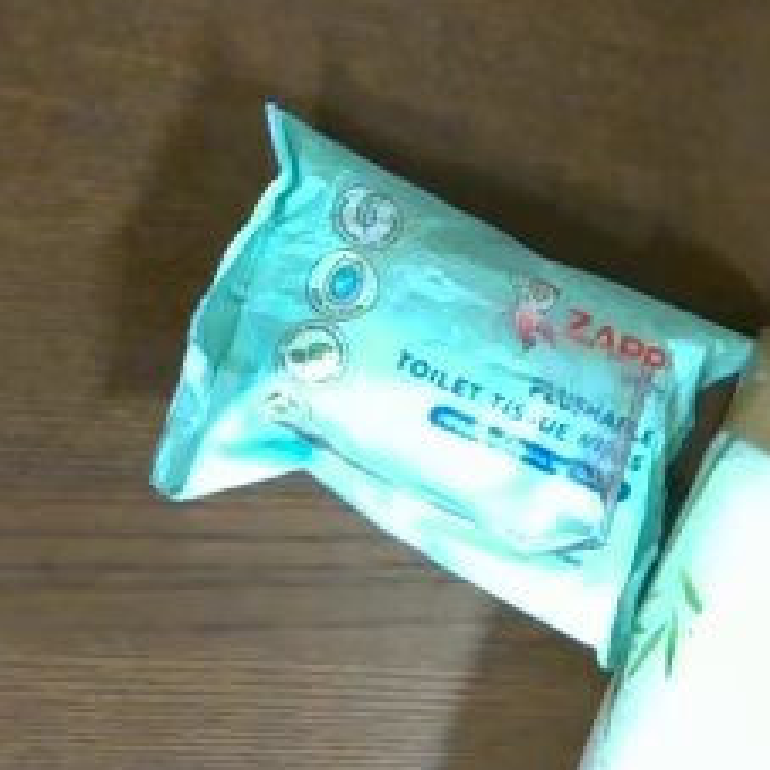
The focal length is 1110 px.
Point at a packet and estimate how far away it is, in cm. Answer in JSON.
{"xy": [425, 368], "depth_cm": 22.0}
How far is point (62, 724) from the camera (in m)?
0.247
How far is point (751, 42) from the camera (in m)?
0.263
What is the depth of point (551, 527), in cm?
23.1
